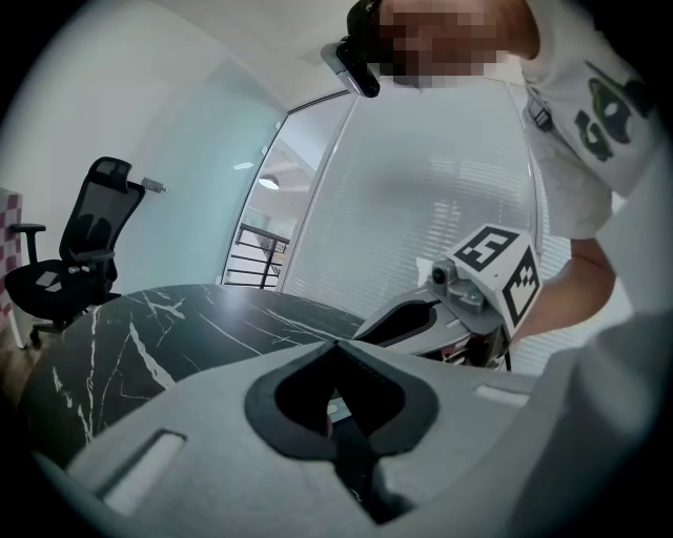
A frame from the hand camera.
Prompt: Depth estimate for point (462,310), please.
Response: 13 cm.

Prompt: At what distance from the camera does point (429,226) appear?
Response: 61 cm.

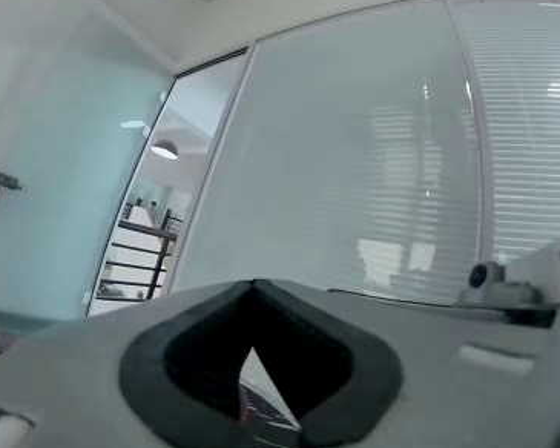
Prompt: Depth estimate for point (309,52), please.
Response: 96 cm.

Prompt: At what distance from the camera does point (174,203) appear?
Response: 286 cm.

